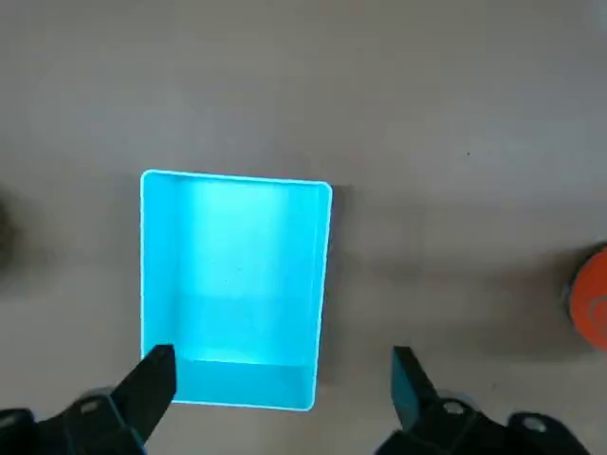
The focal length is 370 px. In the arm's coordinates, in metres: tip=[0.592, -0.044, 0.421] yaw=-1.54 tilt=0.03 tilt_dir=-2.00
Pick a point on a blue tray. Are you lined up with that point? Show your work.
Blue tray: at (234, 245)
Where the gripper would land: (297, 227)
Offset right in the image ≈ -0.098 m
Offset up in the image ≈ -0.029 m
Image right, in the arm's axes = (cos(yaw), sin(yaw)) = (cos(-1.54), sin(-1.54)) = (0.031, -1.000)
Image up, in the arm's axes = (-sin(yaw), cos(yaw)) = (1.000, 0.031)
Move = offset right × image right + offset up × image up = -0.098 × (0.031, -1.000) + (-0.029) × (1.000, 0.031) = (-0.032, 0.097) m
New position = tip + move = (0.592, -0.044) + (-0.032, 0.097) = (0.560, 0.053) m
Length of the move = √((-0.032)² + 0.097²) = 0.102 m
Lined up (within 0.02 m)? 0.102 ≥ 0.02, so no
